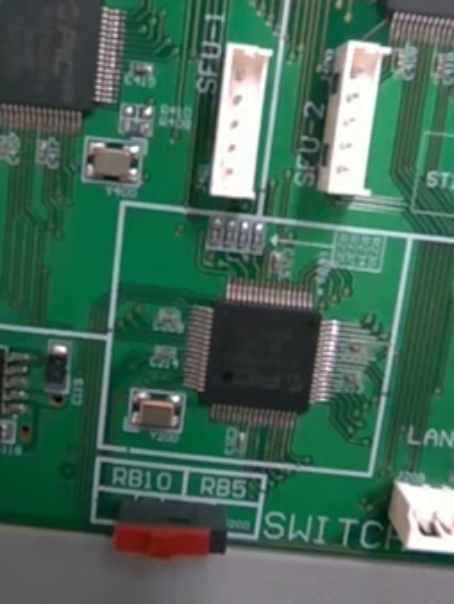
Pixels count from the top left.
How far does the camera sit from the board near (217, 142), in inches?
From the viewpoint of this photo, the board near (217, 142) is 2.3 in away.
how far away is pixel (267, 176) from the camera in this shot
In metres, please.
Looking through the camera, pixel (267, 176) is about 0.062 m away.
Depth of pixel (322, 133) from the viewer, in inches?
The depth of pixel (322, 133) is 2.4 in.
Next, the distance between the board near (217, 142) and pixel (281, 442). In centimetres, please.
The segment joining the board near (217, 142) and pixel (281, 442) has a length of 2.9 cm.
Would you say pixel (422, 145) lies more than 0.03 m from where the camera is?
Yep
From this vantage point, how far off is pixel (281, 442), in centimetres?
Seen from the camera, pixel (281, 442) lies at a depth of 6.8 cm.
